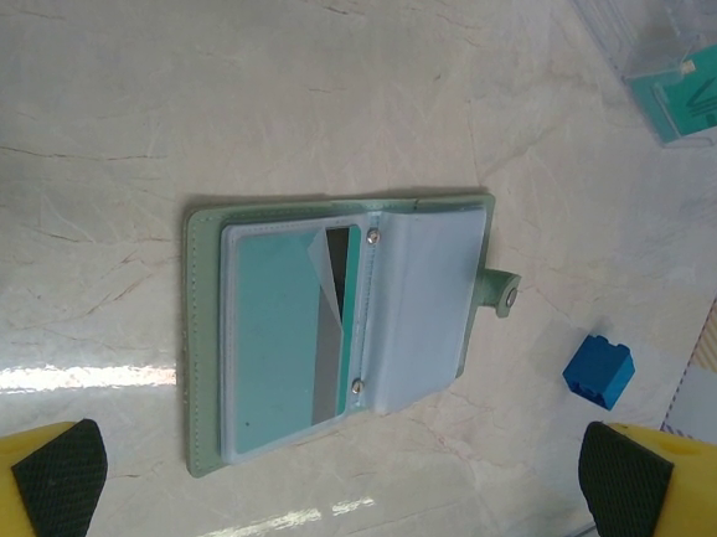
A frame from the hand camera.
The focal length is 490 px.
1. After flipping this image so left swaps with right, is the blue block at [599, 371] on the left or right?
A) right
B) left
B
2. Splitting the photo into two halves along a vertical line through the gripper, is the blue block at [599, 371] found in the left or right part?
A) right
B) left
A
